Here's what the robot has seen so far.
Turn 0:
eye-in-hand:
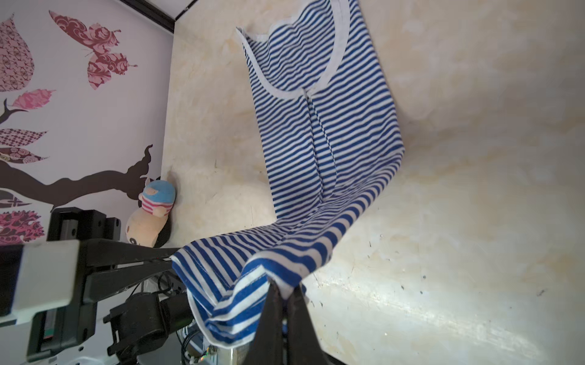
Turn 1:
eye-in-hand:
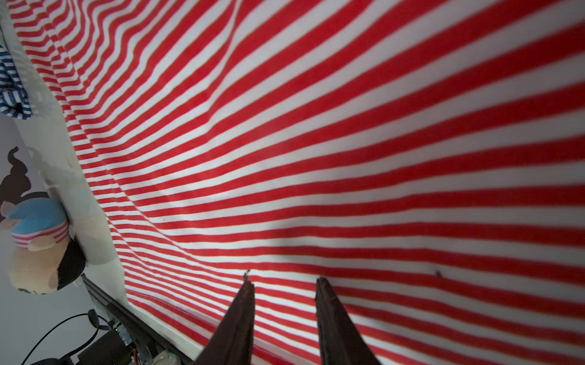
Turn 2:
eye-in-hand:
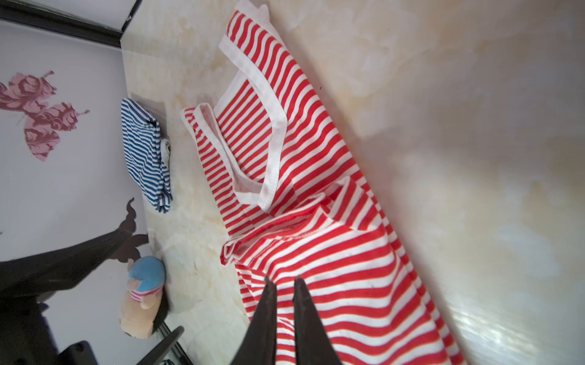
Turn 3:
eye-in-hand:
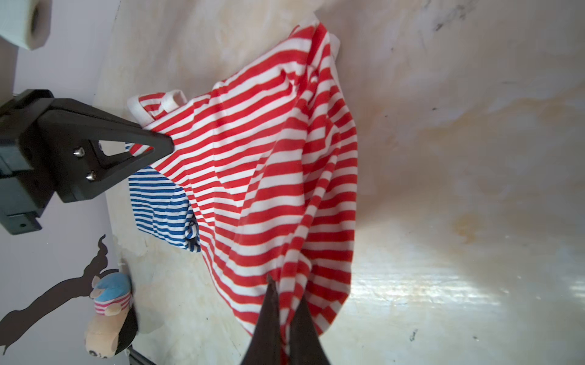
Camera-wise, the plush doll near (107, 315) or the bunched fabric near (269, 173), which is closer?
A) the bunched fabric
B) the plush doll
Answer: A
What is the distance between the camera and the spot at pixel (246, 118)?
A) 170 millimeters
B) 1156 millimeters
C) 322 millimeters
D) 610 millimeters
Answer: A
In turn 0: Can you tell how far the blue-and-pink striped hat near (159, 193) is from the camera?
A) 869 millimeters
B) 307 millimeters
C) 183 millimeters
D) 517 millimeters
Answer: D
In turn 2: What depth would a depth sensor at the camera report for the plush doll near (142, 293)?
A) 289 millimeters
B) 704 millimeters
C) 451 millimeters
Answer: C
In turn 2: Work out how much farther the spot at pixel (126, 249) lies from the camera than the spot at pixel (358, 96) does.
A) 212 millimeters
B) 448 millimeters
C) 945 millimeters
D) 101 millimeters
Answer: B
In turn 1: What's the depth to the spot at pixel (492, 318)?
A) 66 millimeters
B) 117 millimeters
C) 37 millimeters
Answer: A
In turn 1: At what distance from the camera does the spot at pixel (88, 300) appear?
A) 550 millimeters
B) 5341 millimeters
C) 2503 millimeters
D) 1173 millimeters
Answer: A
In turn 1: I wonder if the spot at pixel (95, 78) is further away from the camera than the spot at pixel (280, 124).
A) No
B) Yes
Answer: B
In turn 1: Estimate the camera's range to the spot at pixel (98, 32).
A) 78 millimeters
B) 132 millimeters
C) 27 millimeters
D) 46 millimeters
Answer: B
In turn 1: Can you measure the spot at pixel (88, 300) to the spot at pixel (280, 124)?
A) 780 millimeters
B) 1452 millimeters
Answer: A
